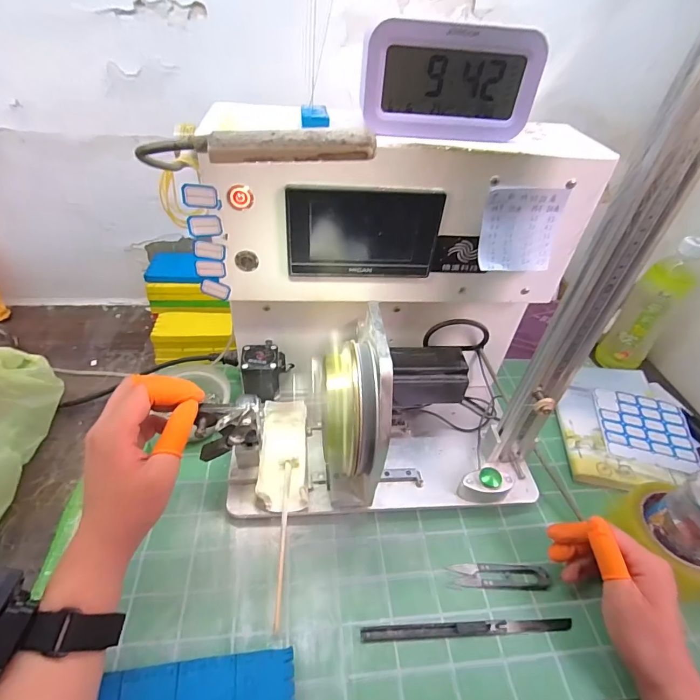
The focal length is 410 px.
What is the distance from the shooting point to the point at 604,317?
34.6cm

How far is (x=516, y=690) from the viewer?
1.133 feet

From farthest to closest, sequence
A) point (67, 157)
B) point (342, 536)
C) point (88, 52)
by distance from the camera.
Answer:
1. point (67, 157)
2. point (88, 52)
3. point (342, 536)

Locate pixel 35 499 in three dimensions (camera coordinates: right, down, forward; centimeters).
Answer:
(-33.3, 15.9, 43.5)

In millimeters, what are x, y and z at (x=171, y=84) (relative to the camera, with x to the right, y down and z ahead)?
(-220, -327, 505)

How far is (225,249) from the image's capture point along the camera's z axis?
0.373m

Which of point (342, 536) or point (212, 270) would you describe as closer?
point (212, 270)

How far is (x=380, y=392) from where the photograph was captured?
0.332 metres

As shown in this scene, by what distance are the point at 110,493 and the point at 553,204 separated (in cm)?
44.1

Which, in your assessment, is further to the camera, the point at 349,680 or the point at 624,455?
the point at 624,455

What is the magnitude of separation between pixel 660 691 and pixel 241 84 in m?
0.738

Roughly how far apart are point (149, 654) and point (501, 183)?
0.502 m

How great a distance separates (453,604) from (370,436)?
20.6 centimetres

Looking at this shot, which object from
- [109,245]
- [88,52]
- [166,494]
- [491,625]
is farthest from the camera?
[109,245]

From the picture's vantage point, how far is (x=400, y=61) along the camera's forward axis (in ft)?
1.014

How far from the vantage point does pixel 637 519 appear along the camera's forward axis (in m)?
0.419

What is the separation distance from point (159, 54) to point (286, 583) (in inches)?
23.72

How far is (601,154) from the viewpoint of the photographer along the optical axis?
35.1cm

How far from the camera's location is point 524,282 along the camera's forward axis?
42.6 centimetres

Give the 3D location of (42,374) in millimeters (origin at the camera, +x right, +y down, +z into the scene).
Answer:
(-366, 29, 487)

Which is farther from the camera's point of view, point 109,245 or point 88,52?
point 109,245

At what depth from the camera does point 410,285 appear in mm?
419

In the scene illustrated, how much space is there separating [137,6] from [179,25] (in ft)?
0.147
